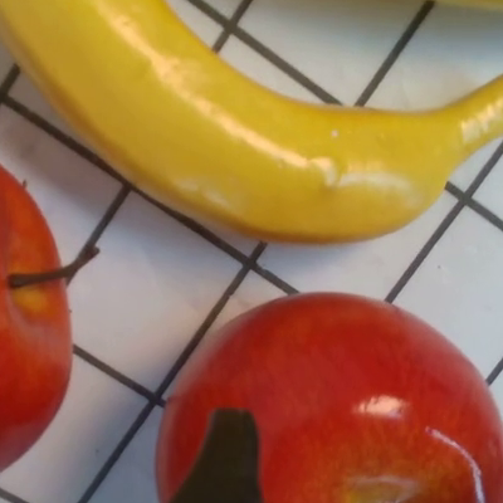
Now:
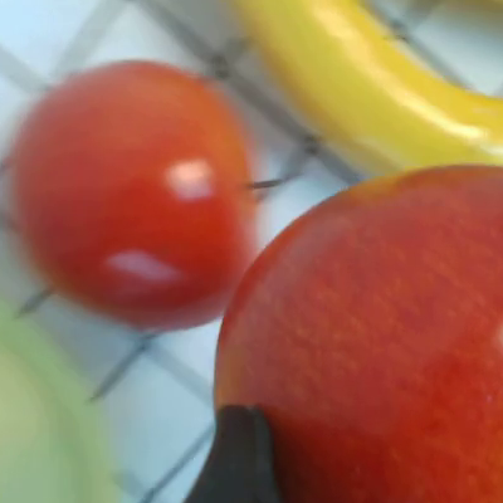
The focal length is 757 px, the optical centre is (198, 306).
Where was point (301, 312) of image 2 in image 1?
moved
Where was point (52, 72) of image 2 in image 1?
out of view
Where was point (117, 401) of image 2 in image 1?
out of view
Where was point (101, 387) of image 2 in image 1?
out of view
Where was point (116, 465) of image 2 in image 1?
out of view
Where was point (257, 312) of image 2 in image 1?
moved
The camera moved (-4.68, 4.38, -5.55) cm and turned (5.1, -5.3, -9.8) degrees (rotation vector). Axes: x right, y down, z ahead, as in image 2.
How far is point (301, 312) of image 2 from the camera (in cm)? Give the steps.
Match in image 1: it moved, so can't triangulate
Depth ≈ 10.6 cm
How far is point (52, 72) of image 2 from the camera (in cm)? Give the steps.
Match in image 1: out of view, so can't triangulate
Depth ≈ 26.8 cm
